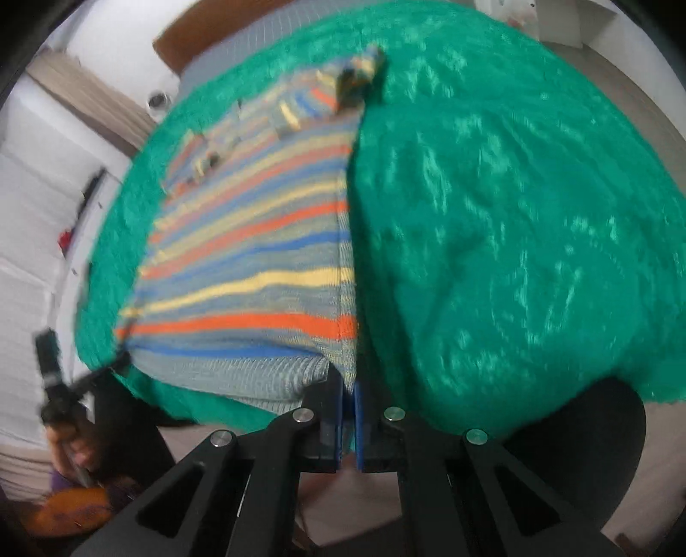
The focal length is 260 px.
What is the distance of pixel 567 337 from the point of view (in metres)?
0.12

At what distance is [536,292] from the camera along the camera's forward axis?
0.14m

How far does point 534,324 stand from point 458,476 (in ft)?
0.39

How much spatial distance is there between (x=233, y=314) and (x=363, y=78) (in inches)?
11.59

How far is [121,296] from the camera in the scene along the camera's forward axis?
38.2 cm

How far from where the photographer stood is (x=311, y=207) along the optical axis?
19.5 centimetres

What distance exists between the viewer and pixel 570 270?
12.7 centimetres

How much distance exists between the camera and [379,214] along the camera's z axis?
197 millimetres

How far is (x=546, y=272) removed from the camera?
137mm

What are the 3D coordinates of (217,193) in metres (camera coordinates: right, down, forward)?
(-0.163, -0.127, 0.288)

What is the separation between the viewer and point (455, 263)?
0.17 meters

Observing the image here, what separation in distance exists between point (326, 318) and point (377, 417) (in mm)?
71

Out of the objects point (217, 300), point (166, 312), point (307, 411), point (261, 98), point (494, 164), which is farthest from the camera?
point (261, 98)

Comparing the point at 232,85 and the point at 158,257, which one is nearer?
the point at 158,257

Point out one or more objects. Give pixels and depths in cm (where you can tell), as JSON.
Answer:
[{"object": "wooden headboard", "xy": [193, 34]}, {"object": "sweater", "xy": [257, 256], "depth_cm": 20.5}]

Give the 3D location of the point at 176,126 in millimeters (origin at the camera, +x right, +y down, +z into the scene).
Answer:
(-623, -617, 671)

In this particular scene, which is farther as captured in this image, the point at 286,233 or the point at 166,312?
the point at 166,312

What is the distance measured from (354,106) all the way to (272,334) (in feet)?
0.87
